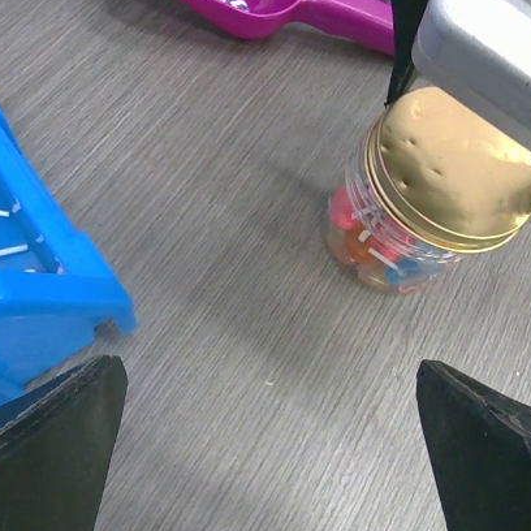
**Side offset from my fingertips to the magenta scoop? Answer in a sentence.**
The arm's lateral step to align the jaws with the magenta scoop is 0.056 m to the right.

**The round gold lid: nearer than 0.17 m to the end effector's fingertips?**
yep

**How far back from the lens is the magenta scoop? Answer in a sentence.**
The z-distance from the camera to the magenta scoop is 0.323 m.

